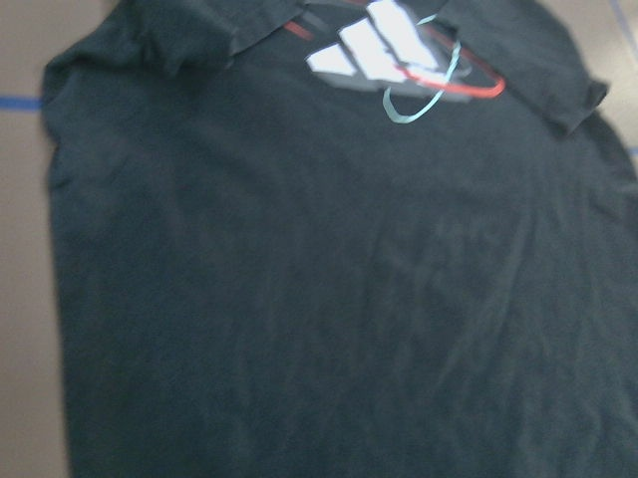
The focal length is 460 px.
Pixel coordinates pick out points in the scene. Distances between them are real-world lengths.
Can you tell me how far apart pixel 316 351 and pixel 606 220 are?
0.351m

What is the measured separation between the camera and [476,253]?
15.00 inches

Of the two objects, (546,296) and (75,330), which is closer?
(75,330)

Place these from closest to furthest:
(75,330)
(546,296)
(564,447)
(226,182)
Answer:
(75,330) < (226,182) < (564,447) < (546,296)

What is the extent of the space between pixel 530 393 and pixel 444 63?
306mm

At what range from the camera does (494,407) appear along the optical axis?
33.9cm

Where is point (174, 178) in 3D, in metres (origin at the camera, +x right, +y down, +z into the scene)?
(-0.092, -0.040, 0.296)

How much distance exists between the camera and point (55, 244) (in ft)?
0.847

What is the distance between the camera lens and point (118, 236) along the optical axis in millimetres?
271

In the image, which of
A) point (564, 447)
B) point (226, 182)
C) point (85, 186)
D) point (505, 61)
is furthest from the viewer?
point (505, 61)

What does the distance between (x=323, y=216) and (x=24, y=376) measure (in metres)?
0.201

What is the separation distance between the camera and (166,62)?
321 mm

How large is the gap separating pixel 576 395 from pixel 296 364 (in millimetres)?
243

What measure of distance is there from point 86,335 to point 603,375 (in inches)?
15.78

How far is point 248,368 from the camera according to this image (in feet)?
0.914

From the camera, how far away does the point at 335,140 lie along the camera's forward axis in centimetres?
36.0

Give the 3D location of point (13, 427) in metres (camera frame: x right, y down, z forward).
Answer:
(-0.150, 0.091, 0.225)

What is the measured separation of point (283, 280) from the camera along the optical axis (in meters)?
0.305

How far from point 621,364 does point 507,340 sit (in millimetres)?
130

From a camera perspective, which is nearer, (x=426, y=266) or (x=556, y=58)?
(x=426, y=266)

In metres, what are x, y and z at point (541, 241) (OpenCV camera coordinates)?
(0.201, 0.000, 0.420)

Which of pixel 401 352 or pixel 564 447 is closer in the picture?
pixel 401 352

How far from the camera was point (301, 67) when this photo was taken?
371 mm
